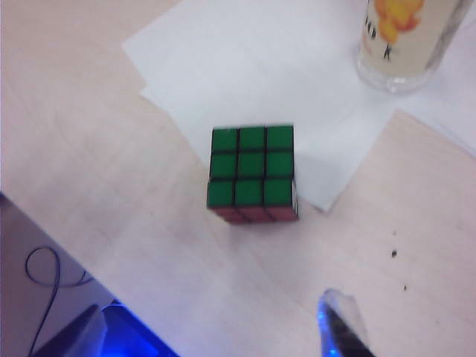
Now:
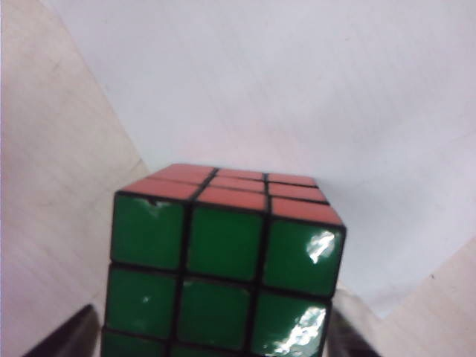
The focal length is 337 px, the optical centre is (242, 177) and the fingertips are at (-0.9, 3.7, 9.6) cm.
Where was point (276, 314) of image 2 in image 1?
[273, 158]
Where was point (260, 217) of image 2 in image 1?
[261, 128]
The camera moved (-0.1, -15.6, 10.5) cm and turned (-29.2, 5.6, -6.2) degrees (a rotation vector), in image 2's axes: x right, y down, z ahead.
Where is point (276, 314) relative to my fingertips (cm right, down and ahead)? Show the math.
Same point in image 1: (273, 158)
Lens distortion: small
Without the rotation = (273, 158) rotated by (29.2, -5.6, 6.2) degrees = (255, -34)
Disparity in y = -34 - 314 = -348 px
Pixels from centre = -34 - 177 = -211 px
Depth = (focal length * move down - pixels from centre * move ahead) / disparity = (337 * (-15.6) - (-211) * 10.5) / (-348) = (-5257.2 - (-2215.5)) / (-348) = -3041.7 / (-348) = 8.7 cm
Right of the camera = (x - centre x) * depth / focal length = (276 - 242) * 8.7 / 337 = 0.9 cm
Down from the camera = (y - centre y) * depth / focal length = (314 - 177) * 8.7 / 337 = 3.5 cm
Offset = (right, down, depth) - fingertips = (0.9, 3.5, 8.7) - (-0.9, 3.7, 9.6) = (1.8, -0.2, -0.9) cm
Between the fingers? yes
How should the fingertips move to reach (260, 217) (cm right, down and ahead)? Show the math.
Same point in image 1: (261, 128)
Lens distortion: small
Without the rotation = (261, 128) rotated by (29.2, -5.6, 6.2) degrees = (245, -79)
Disparity in y = -79 - 217 = -296 px
Pixels from centre = -79 - 177 = -256 px
Depth = (focal length * move down - pixels from centre * move ahead) / disparity = (337 * (-15.6) - (-256) * 10.5) / (-296) = (-5257.2 - (-2688)) / (-296) = -2569.2 / (-296) = 8.7 cm
Right of the camera = (x - centre x) * depth / focal length = (260 - 242) * 8.7 / 337 = 0.5 cm
Down from the camera = (y - centre y) * depth / focal length = (217 - 177) * 8.7 / 337 = 1.0 cm
Offset = (right, down, depth) - fingertips = (0.5, 1.0, 8.7) - (-0.9, 3.7, 9.6) = (1.4, -2.7, -0.9) cm
Between the fingers? no
